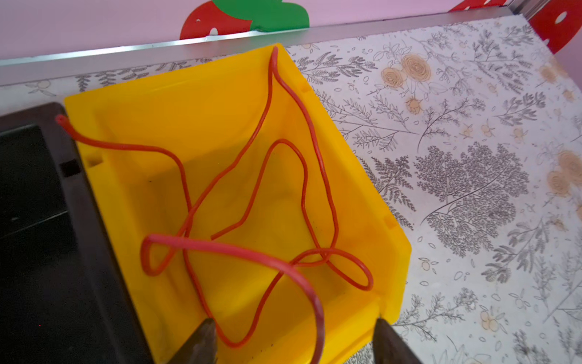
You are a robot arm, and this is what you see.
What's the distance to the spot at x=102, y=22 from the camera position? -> about 22.5 centimetres
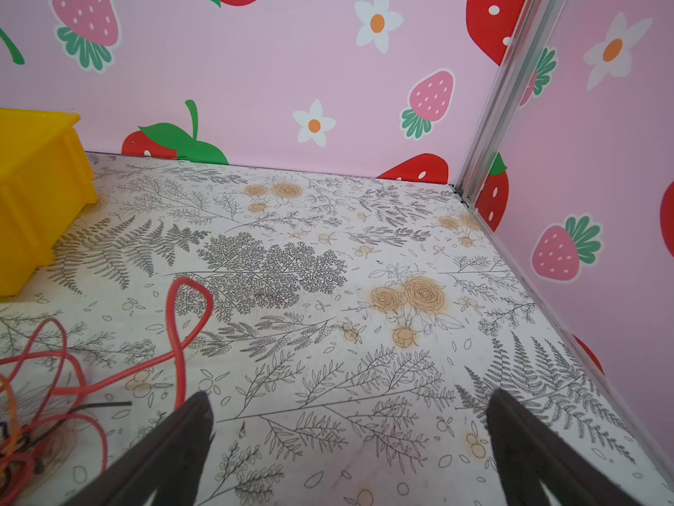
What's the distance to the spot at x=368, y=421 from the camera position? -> about 18.6 centimetres
